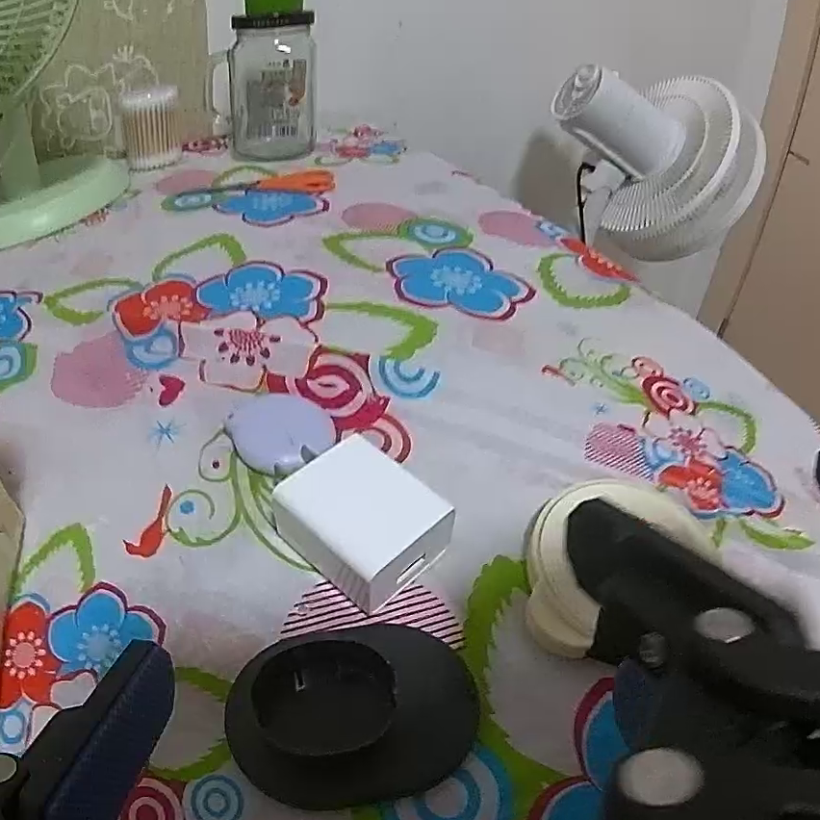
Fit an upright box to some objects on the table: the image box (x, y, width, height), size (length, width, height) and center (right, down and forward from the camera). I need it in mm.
white power adapter: [272, 434, 182, 180]; [47, 39, 24]; [-15, 39, 185] mm

